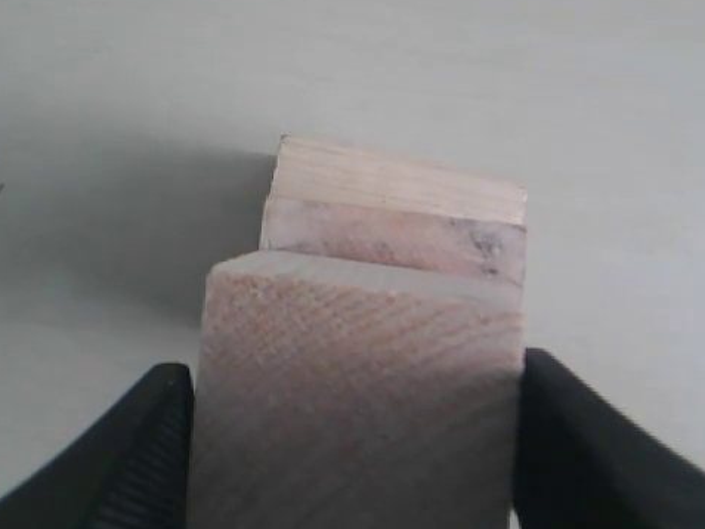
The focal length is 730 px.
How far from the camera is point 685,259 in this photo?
0.325 metres

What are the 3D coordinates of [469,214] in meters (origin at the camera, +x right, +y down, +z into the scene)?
(0.036, -0.015, 0.225)

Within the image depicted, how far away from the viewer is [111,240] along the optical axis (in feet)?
0.986

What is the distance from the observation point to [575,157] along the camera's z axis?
12.50 inches

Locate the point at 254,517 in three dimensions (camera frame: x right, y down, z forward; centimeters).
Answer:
(-1.4, 3.6, 10.8)

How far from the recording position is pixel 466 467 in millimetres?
108

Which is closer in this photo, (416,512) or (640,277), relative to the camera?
(416,512)

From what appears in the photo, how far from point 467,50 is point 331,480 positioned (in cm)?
24.2

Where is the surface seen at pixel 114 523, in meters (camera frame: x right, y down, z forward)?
(-0.027, 0.030, 0.086)

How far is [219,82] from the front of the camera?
0.301 metres

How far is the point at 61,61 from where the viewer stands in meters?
0.294

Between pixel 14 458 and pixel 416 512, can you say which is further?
pixel 14 458

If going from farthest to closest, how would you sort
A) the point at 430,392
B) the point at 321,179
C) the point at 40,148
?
the point at 40,148
the point at 321,179
the point at 430,392

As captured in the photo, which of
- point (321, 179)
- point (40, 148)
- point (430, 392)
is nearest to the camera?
point (430, 392)

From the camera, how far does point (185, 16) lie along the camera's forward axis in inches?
11.72

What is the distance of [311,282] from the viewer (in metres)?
0.107

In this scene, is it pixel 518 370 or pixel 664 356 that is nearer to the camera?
pixel 518 370

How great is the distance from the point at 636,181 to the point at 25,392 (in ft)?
0.894

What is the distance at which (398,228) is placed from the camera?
14.7 centimetres

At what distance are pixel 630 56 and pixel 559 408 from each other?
262 mm

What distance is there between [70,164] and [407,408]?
235mm

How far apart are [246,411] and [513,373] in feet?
0.128
